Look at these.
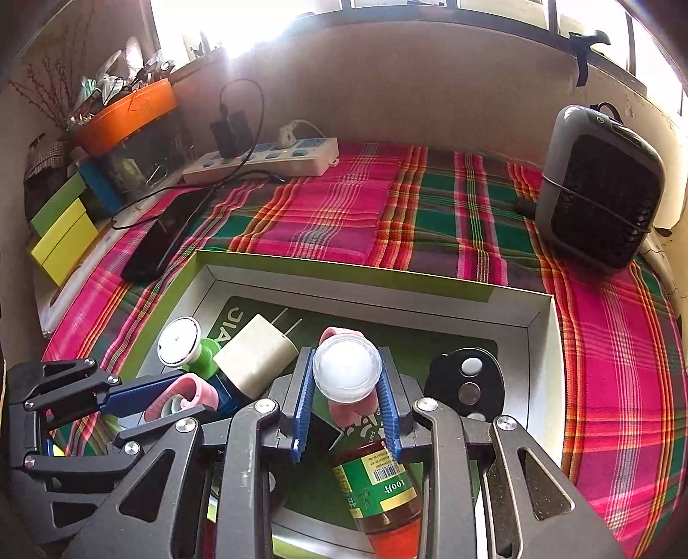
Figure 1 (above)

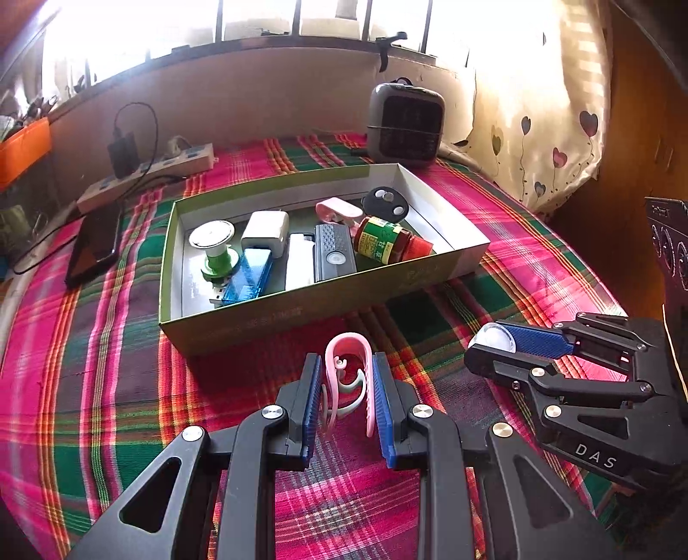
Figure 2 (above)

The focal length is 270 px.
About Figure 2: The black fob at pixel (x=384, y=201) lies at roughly twenty-four centimetres from the camera.
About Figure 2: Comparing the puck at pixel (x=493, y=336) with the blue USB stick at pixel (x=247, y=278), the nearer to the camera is the puck.
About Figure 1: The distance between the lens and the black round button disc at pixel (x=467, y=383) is eleven centimetres.
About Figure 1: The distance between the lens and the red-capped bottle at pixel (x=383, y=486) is eight centimetres.
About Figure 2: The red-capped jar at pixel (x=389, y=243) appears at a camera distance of nineteen centimetres.
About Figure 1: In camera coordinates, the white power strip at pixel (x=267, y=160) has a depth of thirty centimetres.
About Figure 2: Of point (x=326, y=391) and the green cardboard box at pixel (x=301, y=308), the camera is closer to point (x=326, y=391).
